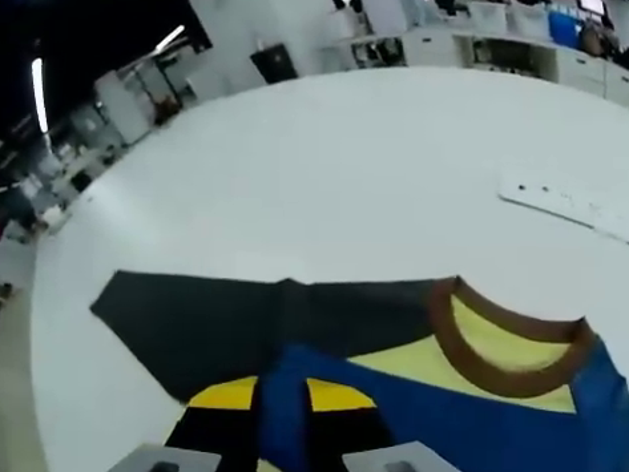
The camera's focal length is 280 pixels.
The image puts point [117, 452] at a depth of 0.154 metres.
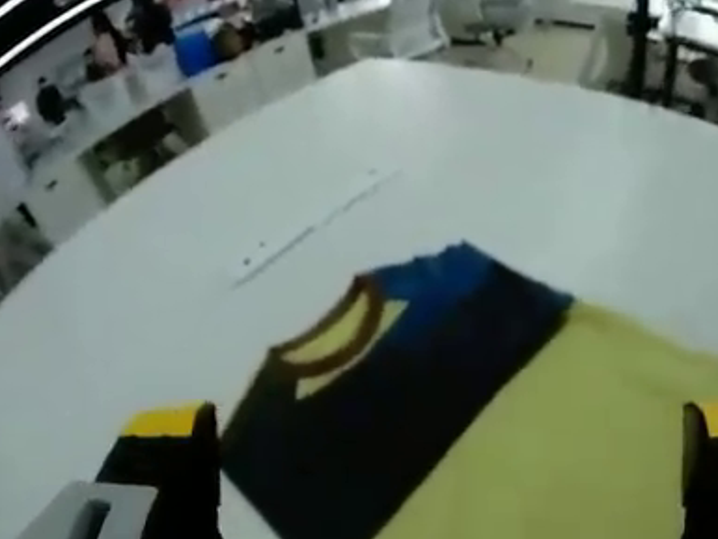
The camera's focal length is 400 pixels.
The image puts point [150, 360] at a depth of 0.436 metres.
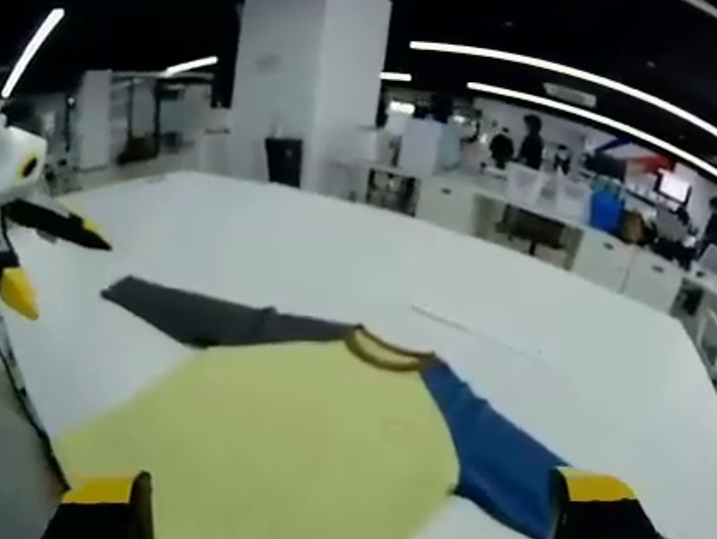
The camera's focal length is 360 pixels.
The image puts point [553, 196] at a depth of 2.190 metres.
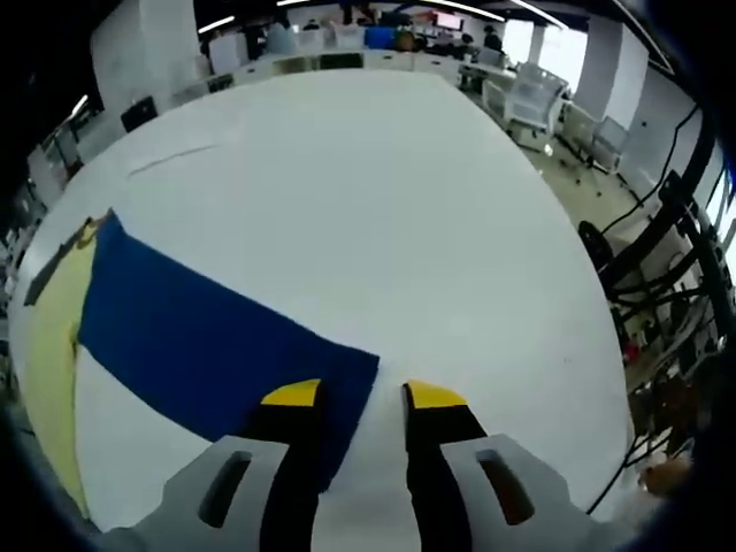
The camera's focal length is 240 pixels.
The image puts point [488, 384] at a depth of 0.115 metres.
